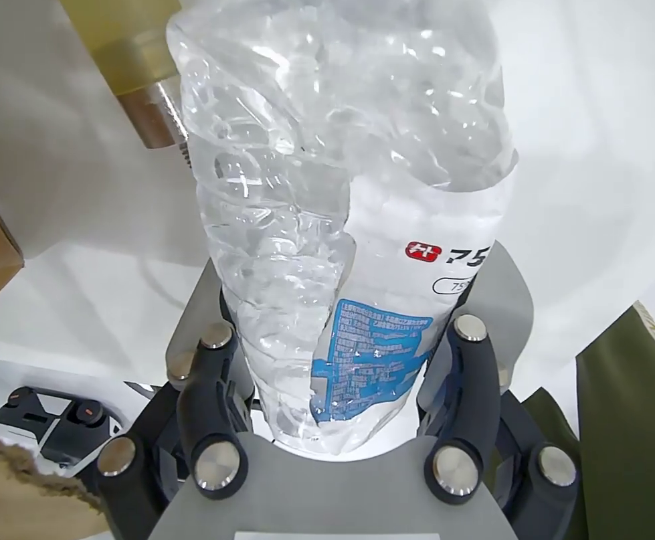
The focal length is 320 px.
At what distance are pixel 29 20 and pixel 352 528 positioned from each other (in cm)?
14.3

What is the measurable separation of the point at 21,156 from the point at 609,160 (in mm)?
198

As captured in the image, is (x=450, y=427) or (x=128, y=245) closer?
(x=450, y=427)

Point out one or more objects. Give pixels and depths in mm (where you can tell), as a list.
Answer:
- crumpled clear bottle (340, 104)
- yellow-capped tube (114, 17): 69 mm

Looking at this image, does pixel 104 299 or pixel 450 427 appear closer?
pixel 450 427

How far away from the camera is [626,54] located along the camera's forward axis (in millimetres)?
70

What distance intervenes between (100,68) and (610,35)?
12.7cm

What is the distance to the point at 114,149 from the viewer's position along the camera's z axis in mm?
107

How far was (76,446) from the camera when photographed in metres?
1.675

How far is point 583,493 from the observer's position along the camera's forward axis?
0.380m

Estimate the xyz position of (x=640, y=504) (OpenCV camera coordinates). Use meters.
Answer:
(0.340, 0.259, 0.310)

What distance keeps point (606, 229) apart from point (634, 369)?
460 mm

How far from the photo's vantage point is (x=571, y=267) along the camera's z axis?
12.1cm

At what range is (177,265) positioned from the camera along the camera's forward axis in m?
0.143

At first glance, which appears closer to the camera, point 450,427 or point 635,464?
point 450,427

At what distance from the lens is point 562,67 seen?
0.244 feet

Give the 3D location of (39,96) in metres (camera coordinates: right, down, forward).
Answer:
(-0.090, -0.053, 0.096)

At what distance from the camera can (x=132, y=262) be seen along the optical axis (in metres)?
0.145
